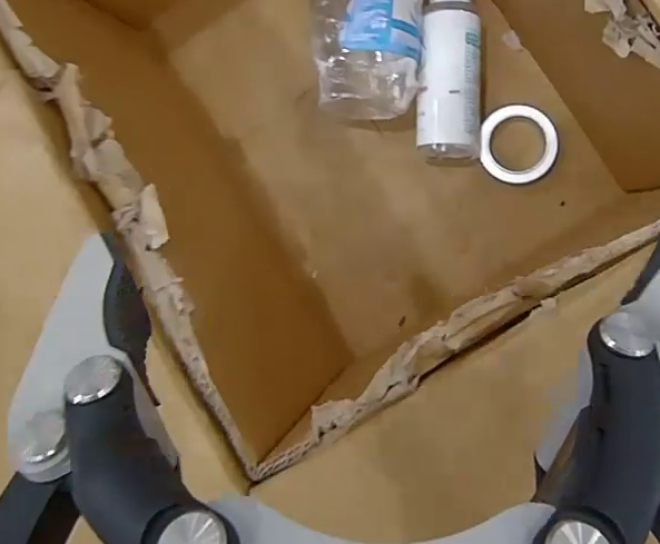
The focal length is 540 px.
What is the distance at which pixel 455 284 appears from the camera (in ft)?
1.17

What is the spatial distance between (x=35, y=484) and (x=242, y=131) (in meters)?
0.33

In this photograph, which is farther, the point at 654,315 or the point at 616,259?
the point at 616,259

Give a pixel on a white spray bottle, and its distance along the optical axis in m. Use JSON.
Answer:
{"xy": [449, 65], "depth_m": 0.305}

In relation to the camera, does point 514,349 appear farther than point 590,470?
Yes

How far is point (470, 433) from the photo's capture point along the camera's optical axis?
19.8 cm

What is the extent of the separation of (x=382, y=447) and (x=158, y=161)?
19.3 centimetres

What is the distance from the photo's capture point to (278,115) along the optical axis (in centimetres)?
37.8

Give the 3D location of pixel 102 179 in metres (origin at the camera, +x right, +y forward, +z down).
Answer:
(-0.104, 0.254, -0.042)

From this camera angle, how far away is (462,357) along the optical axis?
207 millimetres

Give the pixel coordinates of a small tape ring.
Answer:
[494, 151]

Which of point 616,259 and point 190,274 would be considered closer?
point 616,259

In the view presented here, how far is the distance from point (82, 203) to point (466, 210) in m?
0.22

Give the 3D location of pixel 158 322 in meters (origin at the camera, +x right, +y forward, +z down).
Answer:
(-0.073, 0.241, 0.020)

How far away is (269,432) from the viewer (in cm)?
25.8

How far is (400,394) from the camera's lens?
0.696 ft

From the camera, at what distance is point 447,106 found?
306mm

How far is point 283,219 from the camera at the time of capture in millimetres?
384

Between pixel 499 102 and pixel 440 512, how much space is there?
24.7 cm
